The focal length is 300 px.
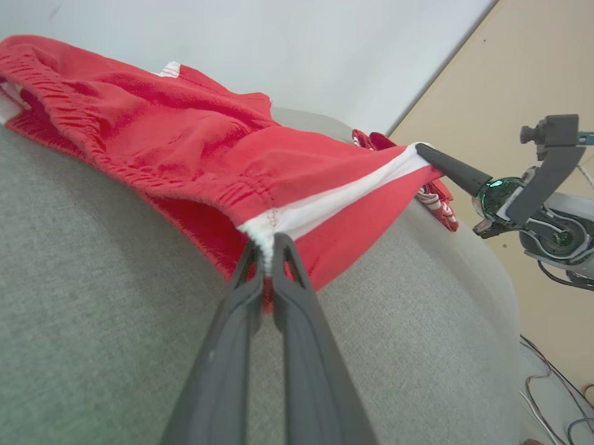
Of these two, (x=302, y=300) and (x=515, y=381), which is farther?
(x=515, y=381)

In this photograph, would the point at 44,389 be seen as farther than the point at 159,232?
No

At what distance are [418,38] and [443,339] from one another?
2.894 feet

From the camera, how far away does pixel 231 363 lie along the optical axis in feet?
0.197

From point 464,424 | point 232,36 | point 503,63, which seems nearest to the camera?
point 464,424

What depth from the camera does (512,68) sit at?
1001 mm

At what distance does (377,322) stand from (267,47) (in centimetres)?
50.1

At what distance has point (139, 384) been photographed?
90mm

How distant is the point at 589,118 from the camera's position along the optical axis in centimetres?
89.8

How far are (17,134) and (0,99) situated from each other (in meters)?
0.021

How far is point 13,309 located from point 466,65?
1315 millimetres

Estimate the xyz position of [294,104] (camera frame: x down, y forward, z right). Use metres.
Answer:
(-0.272, 0.689, -0.005)

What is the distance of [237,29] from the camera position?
449 mm

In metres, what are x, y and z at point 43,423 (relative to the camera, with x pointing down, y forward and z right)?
(0.053, 0.070, -0.066)

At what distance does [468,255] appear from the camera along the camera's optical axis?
1.354 ft

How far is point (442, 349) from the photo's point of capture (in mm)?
218

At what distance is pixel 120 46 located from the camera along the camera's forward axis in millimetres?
346

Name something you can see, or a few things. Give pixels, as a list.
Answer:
- garment (215,148)
